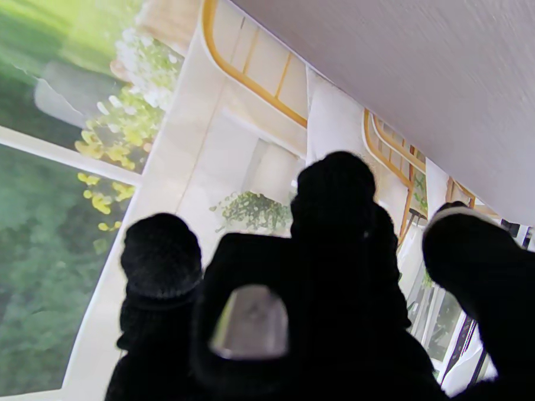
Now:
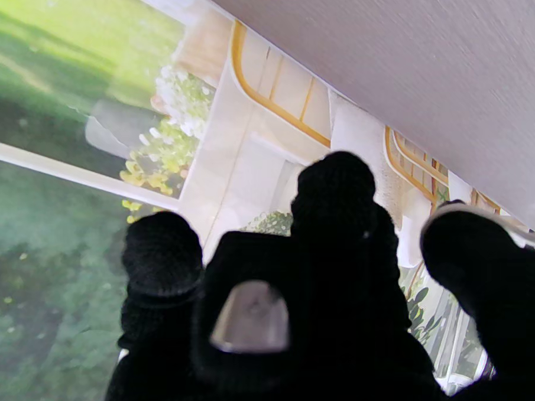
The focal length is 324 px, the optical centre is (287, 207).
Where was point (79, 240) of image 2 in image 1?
[28, 214]
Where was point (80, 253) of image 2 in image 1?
[29, 229]
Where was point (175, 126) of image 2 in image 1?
[138, 95]
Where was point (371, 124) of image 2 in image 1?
[350, 106]
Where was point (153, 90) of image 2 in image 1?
[114, 54]
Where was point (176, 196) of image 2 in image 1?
[139, 171]
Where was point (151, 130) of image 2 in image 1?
[111, 98]
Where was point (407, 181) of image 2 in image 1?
[385, 166]
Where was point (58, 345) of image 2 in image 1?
[6, 327]
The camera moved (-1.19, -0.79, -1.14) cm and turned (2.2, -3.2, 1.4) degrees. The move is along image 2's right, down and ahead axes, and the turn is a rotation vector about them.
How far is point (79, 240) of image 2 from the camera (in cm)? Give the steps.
Match in image 1: (28, 214)
Lens distortion: small
Corrected for the turn = (28, 214) rotated by (-2.2, 3.2, -1.4) degrees = (56, 232)
Disparity in x = 56 − 79 = -23 px
Pixels from centre = 56 − 287 = -231 px
Depth = (focal length × move right − pixels from centre × move ahead) / disparity = (324 × (-1.19) − (-231) × (-1.14)) / (-23) = (-385.56 − 263.34) / (-23) = -648.9 / (-23) = 28.2 cm
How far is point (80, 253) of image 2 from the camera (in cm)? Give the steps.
Match in image 1: (29, 229)
Lens distortion: small
Corrected for the turn = (29, 229) rotated by (-2.2, 3.2, -1.4) degrees = (57, 246)
Disparity in x = 57 − 80 = -23 px
Pixels from centre = 57 − 287 = -230 px
Depth = (focal length × move right − pixels from centre × move ahead) / disparity = (324 × (-1.19) − (-230) × (-1.14)) / (-23) = (-385.56 − 262.2) / (-23) = -647.76 / (-23) = 28.2 cm
